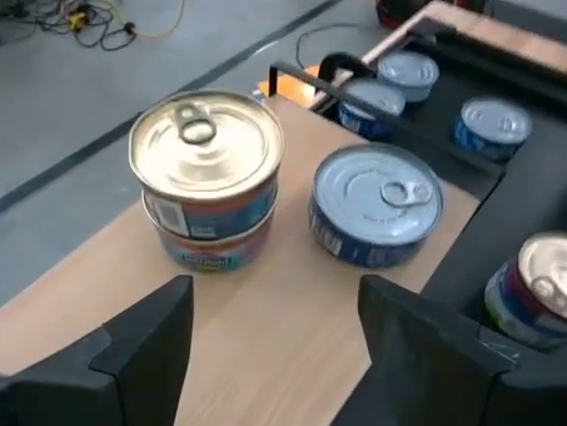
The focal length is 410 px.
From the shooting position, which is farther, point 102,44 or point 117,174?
point 102,44

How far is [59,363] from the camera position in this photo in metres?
0.057

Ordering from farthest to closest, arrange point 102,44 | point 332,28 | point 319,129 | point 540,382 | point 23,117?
point 332,28 → point 102,44 → point 23,117 → point 319,129 → point 540,382

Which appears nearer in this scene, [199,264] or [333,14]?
[199,264]

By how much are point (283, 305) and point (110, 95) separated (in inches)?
73.19

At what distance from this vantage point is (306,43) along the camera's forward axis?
7.128 feet

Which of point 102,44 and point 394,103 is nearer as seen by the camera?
point 394,103

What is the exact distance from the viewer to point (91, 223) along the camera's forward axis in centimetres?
139.2

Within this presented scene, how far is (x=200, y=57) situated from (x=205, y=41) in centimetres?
14.2

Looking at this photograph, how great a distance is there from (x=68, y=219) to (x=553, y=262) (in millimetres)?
1439

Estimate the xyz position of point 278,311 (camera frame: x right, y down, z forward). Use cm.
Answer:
(-0.4, 6.1, 25.3)

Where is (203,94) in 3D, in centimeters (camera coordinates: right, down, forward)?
(-4.9, -7.2, 24.4)

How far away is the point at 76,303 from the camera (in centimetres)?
24.4

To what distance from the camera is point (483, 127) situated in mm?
544

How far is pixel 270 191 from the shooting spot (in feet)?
0.741

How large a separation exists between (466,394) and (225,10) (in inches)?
101.46

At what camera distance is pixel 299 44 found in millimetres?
2162

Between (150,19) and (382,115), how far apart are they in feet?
7.012

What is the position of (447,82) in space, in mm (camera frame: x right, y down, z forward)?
(247, -199, 645)

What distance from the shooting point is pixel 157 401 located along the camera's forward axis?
7.2 centimetres

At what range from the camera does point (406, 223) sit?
26.2 cm

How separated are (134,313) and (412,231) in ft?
0.695

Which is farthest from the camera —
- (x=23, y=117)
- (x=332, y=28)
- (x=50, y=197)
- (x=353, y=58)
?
(x=332, y=28)
